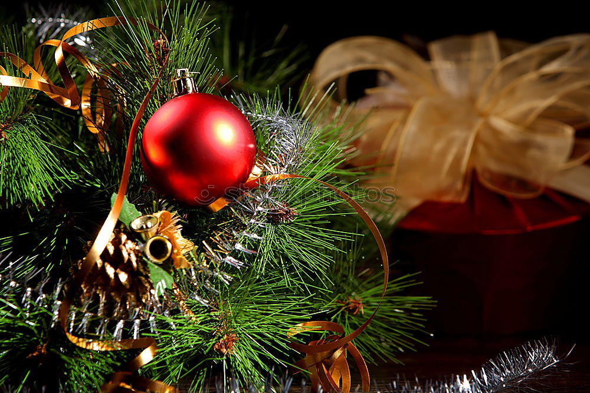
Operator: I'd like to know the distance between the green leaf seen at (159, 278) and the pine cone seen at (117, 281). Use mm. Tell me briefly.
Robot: Somewhere around 26 millimetres.
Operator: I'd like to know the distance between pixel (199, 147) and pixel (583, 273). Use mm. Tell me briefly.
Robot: Somewhere around 350 millimetres.
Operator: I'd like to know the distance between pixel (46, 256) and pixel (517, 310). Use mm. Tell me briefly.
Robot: Somewhere around 351 millimetres.
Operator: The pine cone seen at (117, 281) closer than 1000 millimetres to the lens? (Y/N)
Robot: Y.
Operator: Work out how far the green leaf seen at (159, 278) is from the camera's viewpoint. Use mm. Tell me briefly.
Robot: The depth is 428 millimetres.
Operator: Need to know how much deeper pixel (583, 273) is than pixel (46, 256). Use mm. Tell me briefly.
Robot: Around 159 millimetres, I think.
